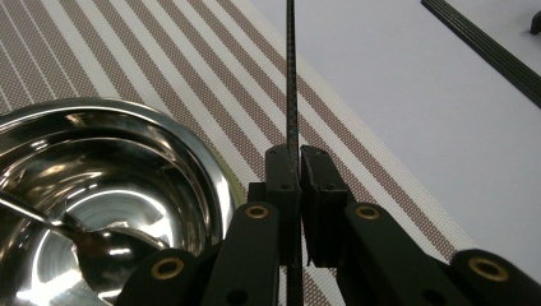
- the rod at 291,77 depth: 12 cm.
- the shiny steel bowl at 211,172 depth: 13 cm.
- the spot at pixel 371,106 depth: 22 cm.
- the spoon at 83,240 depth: 14 cm.
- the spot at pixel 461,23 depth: 28 cm.
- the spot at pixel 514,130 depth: 24 cm.
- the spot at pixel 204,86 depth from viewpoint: 21 cm.
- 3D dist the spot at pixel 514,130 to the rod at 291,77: 23 cm.
